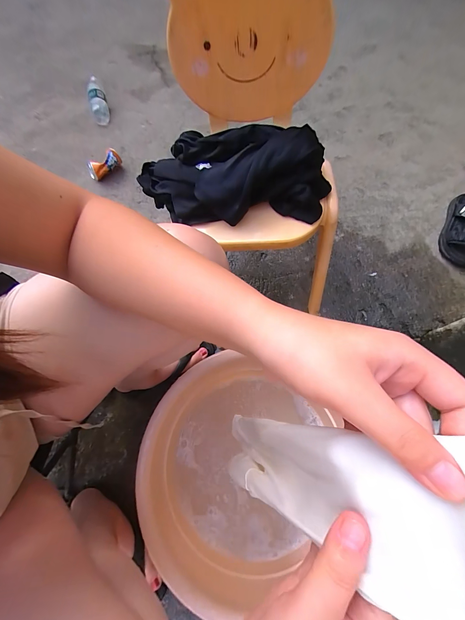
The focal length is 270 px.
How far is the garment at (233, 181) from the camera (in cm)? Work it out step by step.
Edge pixels: (137, 182), (326, 179)
Real size: about 33.6 cm
Size in pixels = sqrt((326 - 137)^2 + (182 - 179)^2) = 189 px
Distance = focal length * real size / size in pixels = 270 * 33.6 / 189 = 48.0 cm
